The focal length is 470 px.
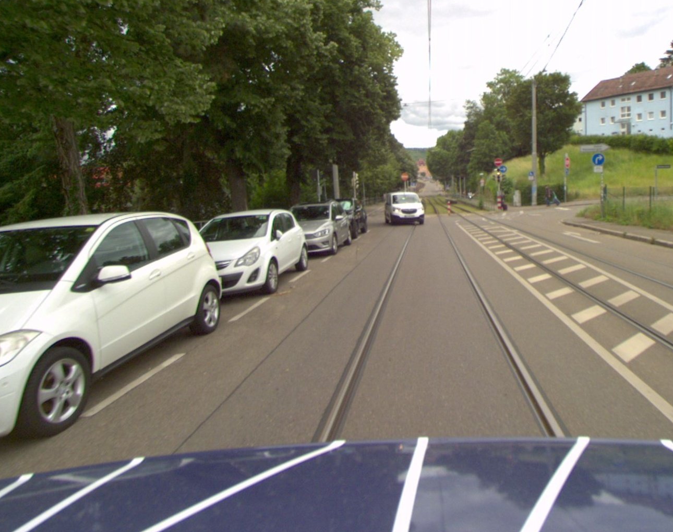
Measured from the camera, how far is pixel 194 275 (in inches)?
248

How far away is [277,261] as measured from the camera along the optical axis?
9202mm

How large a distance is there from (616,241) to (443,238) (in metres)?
5.80

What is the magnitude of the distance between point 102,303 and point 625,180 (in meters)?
45.0

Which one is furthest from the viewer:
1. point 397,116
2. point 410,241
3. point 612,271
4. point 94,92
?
point 397,116

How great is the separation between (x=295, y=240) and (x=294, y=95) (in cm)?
1052

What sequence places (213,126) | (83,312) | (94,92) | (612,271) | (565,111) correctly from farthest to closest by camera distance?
(565,111) → (213,126) → (612,271) → (94,92) → (83,312)

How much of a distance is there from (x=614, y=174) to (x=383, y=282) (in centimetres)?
4355

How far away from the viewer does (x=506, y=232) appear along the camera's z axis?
17.8 meters

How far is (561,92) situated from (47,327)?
183 feet

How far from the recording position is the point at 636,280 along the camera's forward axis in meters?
7.82

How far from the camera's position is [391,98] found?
946 inches

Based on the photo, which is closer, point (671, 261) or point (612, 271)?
point (612, 271)

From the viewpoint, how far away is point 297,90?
61.7ft

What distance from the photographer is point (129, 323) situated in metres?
4.93

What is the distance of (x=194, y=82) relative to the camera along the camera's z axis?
8.83 m

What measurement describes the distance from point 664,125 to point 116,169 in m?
68.2

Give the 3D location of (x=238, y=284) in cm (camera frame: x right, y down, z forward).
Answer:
(-149, 25, 818)

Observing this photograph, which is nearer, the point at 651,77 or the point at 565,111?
the point at 565,111

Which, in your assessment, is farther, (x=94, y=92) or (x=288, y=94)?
(x=288, y=94)

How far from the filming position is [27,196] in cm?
2289

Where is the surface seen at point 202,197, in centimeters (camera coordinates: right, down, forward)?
(-641, -349, 2499)

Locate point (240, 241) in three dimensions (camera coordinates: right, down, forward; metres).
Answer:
(-1.90, -0.55, 10.42)
